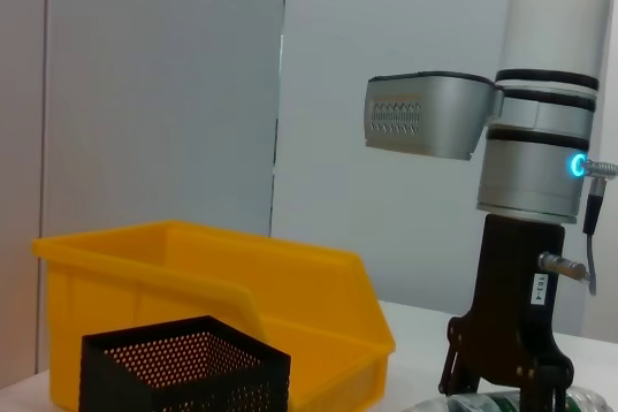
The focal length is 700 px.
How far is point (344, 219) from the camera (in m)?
0.91
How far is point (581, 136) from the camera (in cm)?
35.1
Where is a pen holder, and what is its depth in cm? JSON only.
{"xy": [185, 390], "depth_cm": 28.3}
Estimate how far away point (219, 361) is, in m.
0.36
